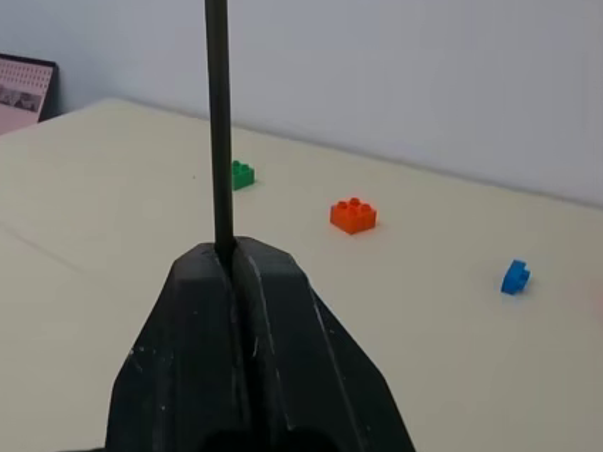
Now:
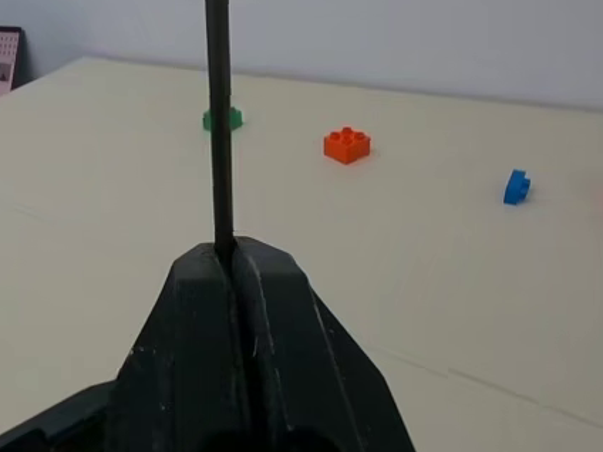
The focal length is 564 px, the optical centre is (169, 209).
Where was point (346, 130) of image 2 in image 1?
[353, 200]
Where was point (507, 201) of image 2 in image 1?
[504, 290]
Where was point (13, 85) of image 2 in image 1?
[41, 117]
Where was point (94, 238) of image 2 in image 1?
[97, 279]
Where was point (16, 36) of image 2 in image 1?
[50, 70]
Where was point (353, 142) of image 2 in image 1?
[359, 214]
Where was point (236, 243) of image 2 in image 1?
on the gripper
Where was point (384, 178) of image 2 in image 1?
[386, 253]
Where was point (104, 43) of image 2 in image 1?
[133, 87]
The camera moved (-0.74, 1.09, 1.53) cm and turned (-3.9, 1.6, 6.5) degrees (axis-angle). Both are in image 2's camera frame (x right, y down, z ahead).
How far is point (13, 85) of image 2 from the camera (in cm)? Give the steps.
Same point in image 1: (41, 117)
Lens distortion: small
Corrected for the turn = (41, 117) rotated by (3.9, -1.6, -6.5) degrees = (11, 93)
Shift in y = 93 − 85 = 8 px, too small to triangulate
Estimated depth ≈ 105.4 cm
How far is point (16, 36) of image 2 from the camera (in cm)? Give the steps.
Same point in image 1: (50, 70)
Lens distortion: small
Corrected for the turn = (50, 70) rotated by (3.9, -1.6, -6.5) degrees = (13, 43)
Shift in y = 43 − 36 = 7 px, too small to triangulate
Estimated depth ≈ 103.1 cm
